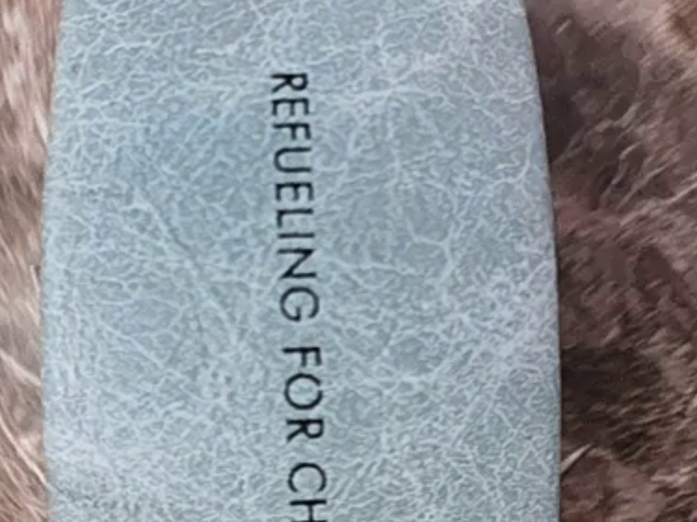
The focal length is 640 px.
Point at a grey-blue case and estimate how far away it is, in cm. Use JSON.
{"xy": [300, 322], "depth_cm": 7.5}
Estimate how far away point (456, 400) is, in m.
0.074
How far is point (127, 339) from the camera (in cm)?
7.4
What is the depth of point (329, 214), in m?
0.076
